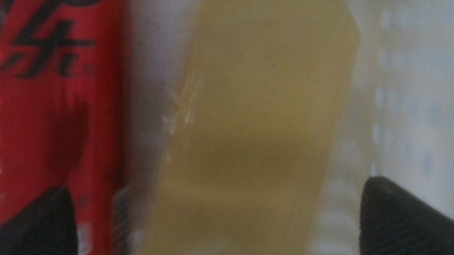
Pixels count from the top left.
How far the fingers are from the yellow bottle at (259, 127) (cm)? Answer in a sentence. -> The separation between the fingertips and the yellow bottle at (259, 127) measures 5.7 cm.
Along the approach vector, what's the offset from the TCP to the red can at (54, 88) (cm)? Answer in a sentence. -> For the fingertips to be even with the red can at (54, 88), the arm must advance 5.8 cm.
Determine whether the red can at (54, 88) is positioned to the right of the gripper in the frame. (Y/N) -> N.
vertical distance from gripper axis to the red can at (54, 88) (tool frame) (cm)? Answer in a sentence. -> The vertical component of the red can at (54, 88)'s offset from the gripper axis, in the wrist image, is 1.5 cm up.
